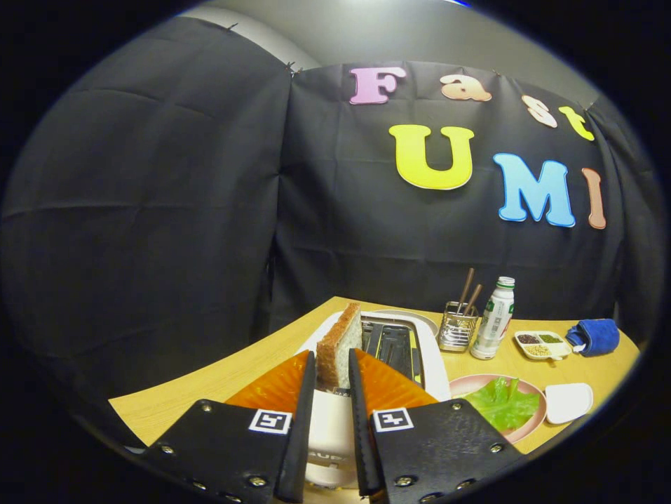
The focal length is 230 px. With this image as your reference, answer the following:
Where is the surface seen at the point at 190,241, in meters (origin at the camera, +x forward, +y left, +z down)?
(0.612, 0.449, -0.041)

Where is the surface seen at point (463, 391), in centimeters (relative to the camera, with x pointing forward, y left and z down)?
(26.9, -21.4, 26.2)

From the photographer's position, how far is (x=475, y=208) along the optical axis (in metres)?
0.692

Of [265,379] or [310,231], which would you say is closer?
[265,379]

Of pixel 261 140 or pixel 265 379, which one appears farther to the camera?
pixel 261 140

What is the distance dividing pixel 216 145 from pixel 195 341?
773 mm

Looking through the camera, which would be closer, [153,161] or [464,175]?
[153,161]

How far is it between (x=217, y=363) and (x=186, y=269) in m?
0.393

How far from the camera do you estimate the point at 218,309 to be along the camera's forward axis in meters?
0.729

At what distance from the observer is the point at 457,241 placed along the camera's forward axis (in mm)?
720

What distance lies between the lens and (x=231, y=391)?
0.904 ft

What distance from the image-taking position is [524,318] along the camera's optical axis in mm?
624

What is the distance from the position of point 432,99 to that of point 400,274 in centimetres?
87.5

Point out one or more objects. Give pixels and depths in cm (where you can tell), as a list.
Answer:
- plate (528, 423)
- desk (208, 382): 28.5 cm
- toaster (401, 347)
- bread slice (338, 347)

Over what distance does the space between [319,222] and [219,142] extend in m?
0.520

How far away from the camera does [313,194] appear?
34.93 inches

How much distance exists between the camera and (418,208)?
760mm

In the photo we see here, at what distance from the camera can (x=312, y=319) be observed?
2.037 ft
